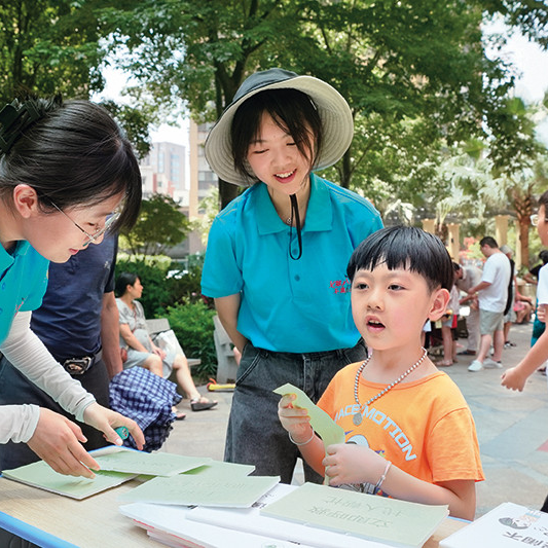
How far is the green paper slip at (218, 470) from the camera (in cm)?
159.4
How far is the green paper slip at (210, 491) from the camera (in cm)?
143.2
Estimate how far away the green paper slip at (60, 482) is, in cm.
161.2
